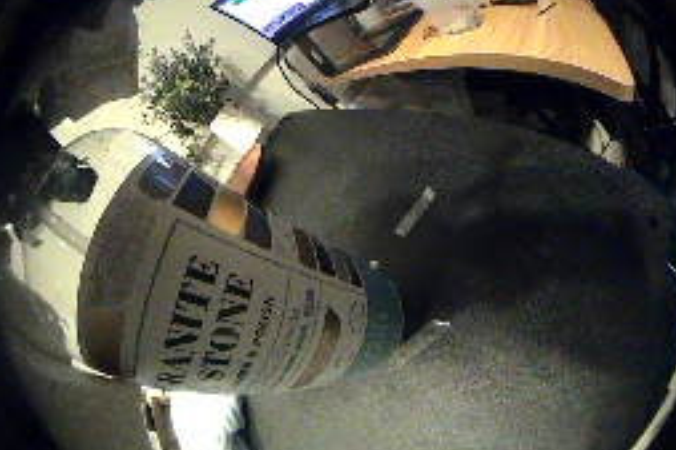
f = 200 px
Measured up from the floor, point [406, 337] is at 0.0 cm.
